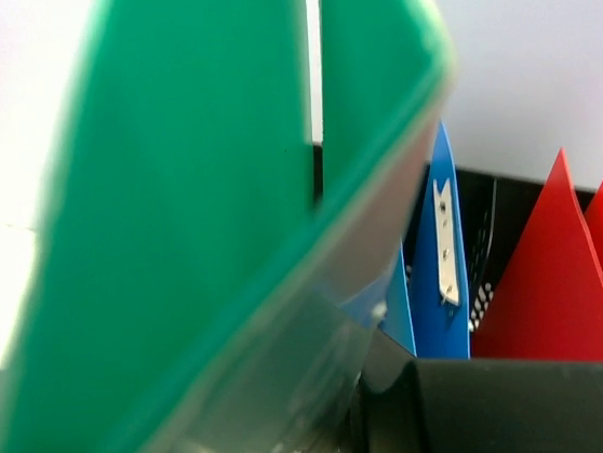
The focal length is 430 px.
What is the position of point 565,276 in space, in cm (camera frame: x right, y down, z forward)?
(16.6, 3.1, 25.8)

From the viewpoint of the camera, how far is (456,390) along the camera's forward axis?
0.106ft

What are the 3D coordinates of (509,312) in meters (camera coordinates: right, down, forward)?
(0.174, 0.072, 0.346)

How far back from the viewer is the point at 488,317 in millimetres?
397

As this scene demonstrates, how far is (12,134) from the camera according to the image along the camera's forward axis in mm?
548

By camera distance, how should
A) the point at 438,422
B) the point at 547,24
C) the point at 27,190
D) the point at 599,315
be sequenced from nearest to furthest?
the point at 438,422
the point at 599,315
the point at 547,24
the point at 27,190

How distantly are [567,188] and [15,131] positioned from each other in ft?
1.988

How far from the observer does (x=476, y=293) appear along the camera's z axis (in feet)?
1.342

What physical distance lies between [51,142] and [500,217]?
52.1 cm

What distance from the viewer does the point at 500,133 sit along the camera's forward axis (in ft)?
1.186

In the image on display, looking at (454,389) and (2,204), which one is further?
(2,204)

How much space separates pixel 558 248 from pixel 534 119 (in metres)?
0.126

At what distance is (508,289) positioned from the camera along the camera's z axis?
0.360 meters

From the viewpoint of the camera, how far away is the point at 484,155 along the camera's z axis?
379 millimetres

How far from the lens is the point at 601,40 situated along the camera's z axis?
292mm

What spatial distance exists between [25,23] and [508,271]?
51.4 centimetres

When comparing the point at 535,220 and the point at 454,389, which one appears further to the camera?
the point at 535,220
